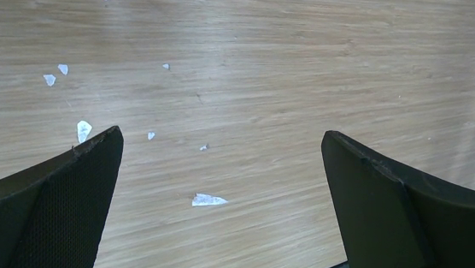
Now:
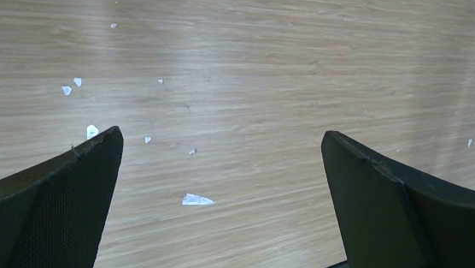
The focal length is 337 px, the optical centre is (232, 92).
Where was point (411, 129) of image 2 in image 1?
[445, 115]
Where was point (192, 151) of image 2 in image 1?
[203, 147]
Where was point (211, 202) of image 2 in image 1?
[224, 201]
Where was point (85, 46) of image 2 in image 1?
[70, 24]
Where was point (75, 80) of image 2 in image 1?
[60, 67]
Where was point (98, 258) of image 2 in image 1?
[98, 264]
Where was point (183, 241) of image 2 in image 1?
[192, 244]
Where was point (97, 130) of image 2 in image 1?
[90, 126]
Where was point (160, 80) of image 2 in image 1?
[165, 65]
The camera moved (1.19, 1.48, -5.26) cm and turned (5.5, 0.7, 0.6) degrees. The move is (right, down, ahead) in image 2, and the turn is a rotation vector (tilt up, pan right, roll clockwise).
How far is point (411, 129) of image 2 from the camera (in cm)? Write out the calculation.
Match in image 1: (445, 115)
Lens distortion: small
With the camera's turn undone = (445, 115) rotated by (-5.5, -0.7, -0.6) degrees = (442, 145)
Parallax in x = 442 - 411 = 31 px
Pixels from centre = 442 - 232 = 210 px
Depth = (focal length × move right - pixels from centre × move ahead) / parallax = (337 × 1.19 - 210 × (-5.26)) / 31 = (401.03 - (-1104.6)) / 31 = 1505.63 / 31 = 48.6 cm
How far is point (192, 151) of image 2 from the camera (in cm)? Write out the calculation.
Match in image 1: (203, 147)
Lens distortion: small
With the camera's turn undone = (203, 147) rotated by (-5.5, -0.7, -0.6) degrees = (199, 181)
Parallax in y = 181 - 151 = 30 px
Pixels from centre = 181 - 92 = 89 px
Depth = (focal length × move down - pixels from centre × move ahead) / parallax = (337 × 1.48 - 89 × (-5.26)) / 30 = (498.76 - (-468.14)) / 30 = 966.9 / 30 = 32.2 cm
